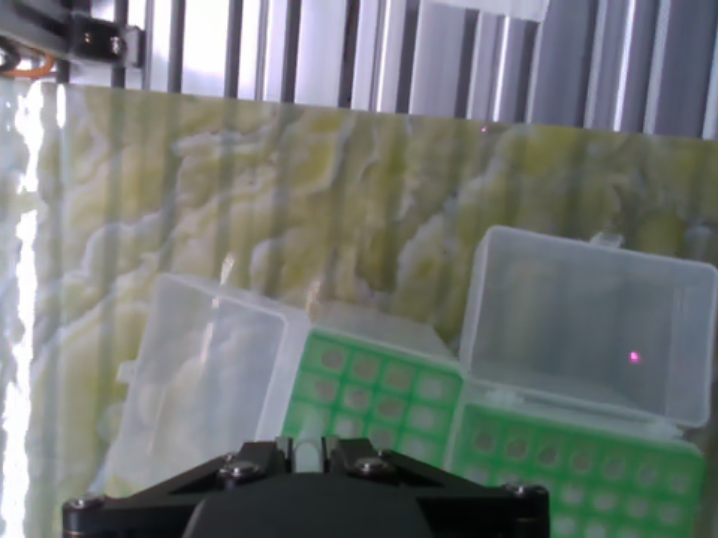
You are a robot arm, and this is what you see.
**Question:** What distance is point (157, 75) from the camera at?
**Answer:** ~46.2 centimetres

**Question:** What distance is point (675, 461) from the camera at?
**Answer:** ~35.3 centimetres

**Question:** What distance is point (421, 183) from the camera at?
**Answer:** ~46.7 centimetres

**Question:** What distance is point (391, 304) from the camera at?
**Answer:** ~47.8 centimetres

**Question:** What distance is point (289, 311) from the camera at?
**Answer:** ~47.7 centimetres

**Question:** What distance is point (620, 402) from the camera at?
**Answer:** ~46.5 centimetres

